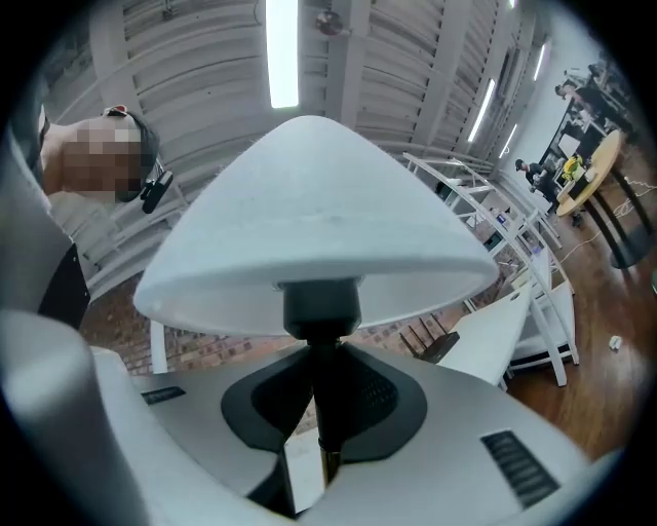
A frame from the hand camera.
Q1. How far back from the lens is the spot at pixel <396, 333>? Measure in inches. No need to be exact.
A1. I'd say 42in.

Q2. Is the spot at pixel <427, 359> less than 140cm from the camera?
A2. yep

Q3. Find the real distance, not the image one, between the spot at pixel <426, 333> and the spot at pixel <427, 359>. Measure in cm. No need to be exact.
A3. approx 31cm

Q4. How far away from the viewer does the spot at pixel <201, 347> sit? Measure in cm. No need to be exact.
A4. 91cm, roughly.

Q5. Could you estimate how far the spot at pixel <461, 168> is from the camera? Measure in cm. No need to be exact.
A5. I'd estimate 151cm.

